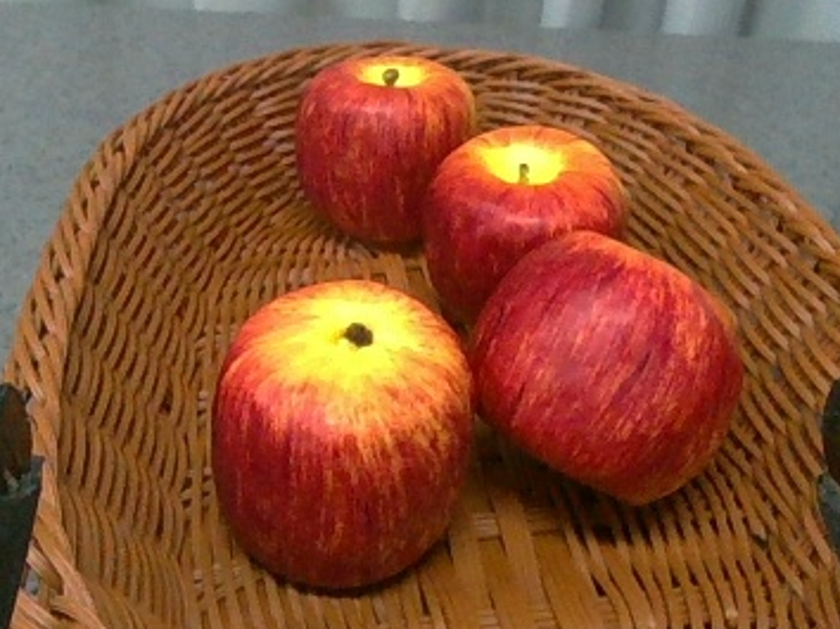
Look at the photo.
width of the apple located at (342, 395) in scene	6.3 cm
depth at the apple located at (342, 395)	22.0 cm
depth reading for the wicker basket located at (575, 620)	23.5 cm
